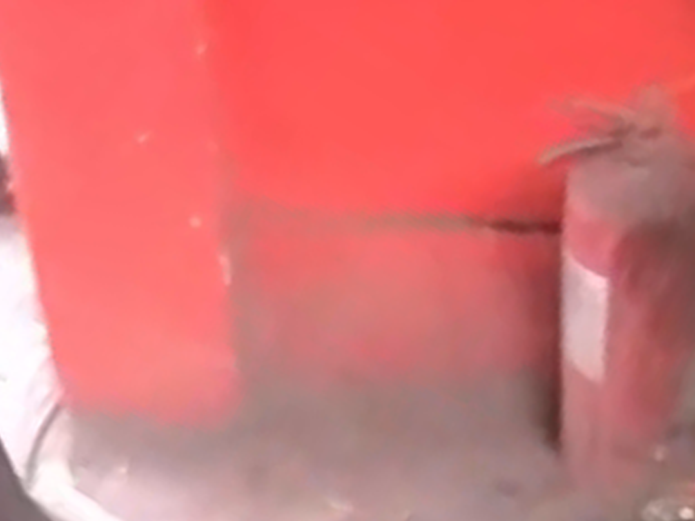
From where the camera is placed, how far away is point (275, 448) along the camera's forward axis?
1.695 m

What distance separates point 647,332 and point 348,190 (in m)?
0.334

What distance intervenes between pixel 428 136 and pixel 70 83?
366 millimetres

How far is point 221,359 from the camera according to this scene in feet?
5.546

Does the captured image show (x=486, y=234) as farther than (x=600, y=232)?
Yes

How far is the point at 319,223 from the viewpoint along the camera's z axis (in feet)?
5.333

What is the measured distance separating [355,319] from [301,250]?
0.328 feet

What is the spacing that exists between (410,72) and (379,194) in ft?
0.432

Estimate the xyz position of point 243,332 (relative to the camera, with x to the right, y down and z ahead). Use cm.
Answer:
(-11.1, 7.8, 167.8)

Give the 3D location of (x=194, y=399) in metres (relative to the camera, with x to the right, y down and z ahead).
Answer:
(-0.166, 0.152, 1.701)

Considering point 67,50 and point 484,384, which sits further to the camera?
point 484,384

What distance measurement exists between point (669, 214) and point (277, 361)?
0.470m

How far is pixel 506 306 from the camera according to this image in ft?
5.616

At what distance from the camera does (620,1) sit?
1575mm

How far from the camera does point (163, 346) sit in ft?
5.517

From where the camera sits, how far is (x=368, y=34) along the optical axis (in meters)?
1.566

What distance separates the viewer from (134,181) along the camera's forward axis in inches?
62.64

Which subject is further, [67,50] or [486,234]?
[486,234]

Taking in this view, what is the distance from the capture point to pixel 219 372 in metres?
1.694

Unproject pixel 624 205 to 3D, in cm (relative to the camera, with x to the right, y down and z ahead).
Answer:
(25.3, -4.9, 145.8)

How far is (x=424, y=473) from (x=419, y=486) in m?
0.015
